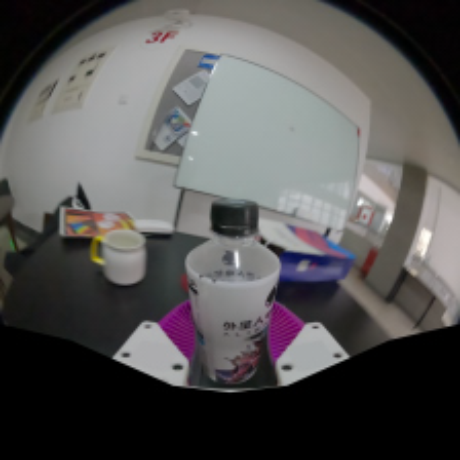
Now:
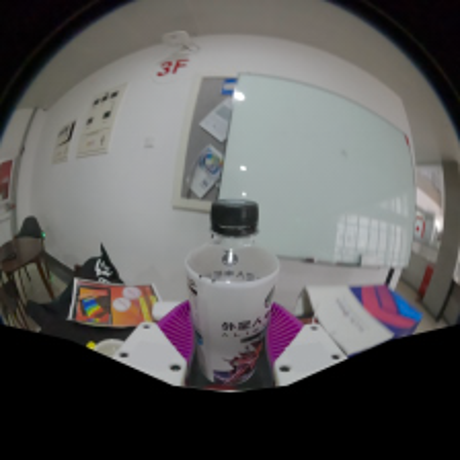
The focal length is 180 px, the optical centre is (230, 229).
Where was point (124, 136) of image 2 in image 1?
[101, 93]
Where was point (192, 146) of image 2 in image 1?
[161, 106]
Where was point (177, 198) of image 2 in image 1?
[141, 149]
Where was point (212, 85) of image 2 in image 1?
[192, 57]
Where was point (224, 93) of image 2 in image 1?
[201, 66]
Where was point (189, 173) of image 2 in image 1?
[156, 129]
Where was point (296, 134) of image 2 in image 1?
[255, 109]
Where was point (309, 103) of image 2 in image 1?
[272, 87]
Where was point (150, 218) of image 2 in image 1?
[113, 168]
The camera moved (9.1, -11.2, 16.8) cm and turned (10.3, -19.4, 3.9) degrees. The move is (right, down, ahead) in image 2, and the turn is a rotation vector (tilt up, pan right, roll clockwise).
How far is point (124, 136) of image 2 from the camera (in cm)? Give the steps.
Same point in image 1: (101, 93)
Lens distortion: too large to triangulate
Depth ≈ 111.1 cm
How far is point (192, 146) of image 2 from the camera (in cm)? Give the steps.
Same point in image 1: (161, 106)
Lens distortion: too large to triangulate
Depth ≈ 107.2 cm
